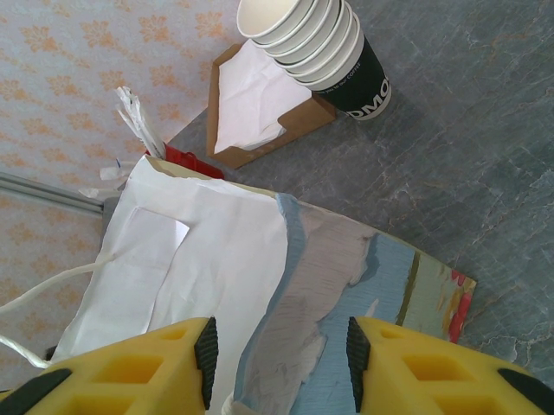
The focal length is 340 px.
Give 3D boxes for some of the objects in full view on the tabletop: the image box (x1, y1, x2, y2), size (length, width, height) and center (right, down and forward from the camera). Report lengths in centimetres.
1. paper cup: [295, 16, 391, 120], [8.1, 2.6, 10.0], [9.8, -13.6, 37.8] cm

